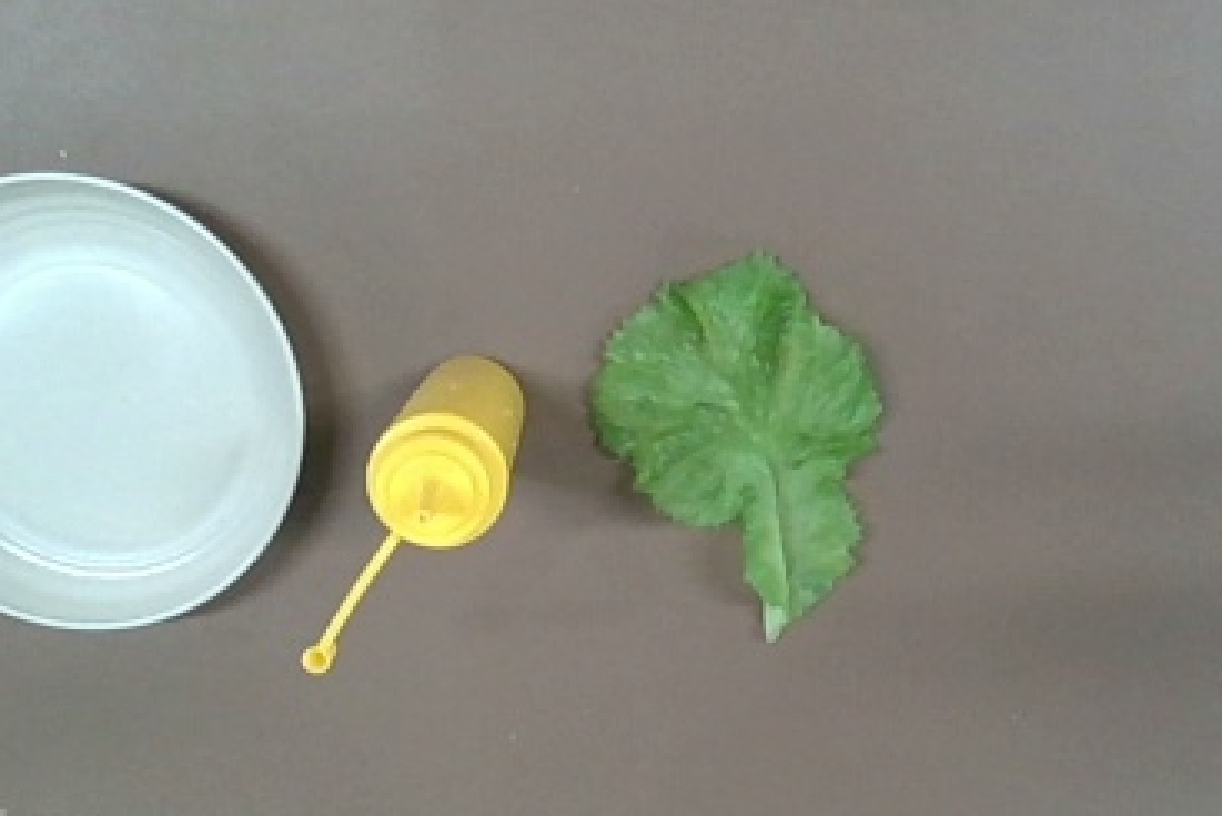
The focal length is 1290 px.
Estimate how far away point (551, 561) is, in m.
0.59
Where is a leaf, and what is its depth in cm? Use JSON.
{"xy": [734, 401], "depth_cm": 54.6}
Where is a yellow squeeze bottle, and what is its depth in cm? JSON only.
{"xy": [444, 457], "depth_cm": 43.0}
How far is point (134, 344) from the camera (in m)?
0.56
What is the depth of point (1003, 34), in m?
0.54
